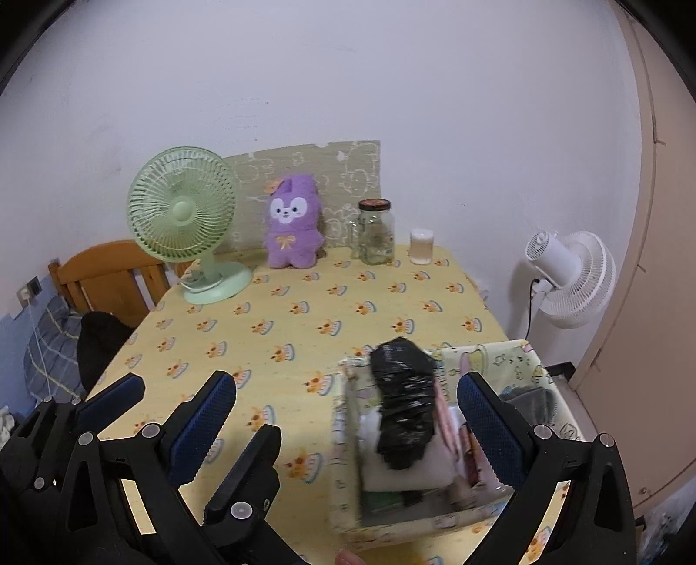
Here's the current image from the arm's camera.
[request] I'd like the distance from the camera to pixel (289, 498).
[reply] 20.6 cm
[request] What depth does the camera see pixel (331, 360) at?
[reply] 37.4 cm
[request] Depth to pixel (316, 85), please.
[reply] 49.1 cm
[request] What depth would a depth sensor at the camera report for pixel (256, 175)?
[reply] 61.3 cm
[request] Is it pixel (324, 107) or pixel (442, 315) that's closer to the camera?
[reply] pixel (442, 315)
[request] Range to pixel (307, 322)?
[reply] 44.9 cm
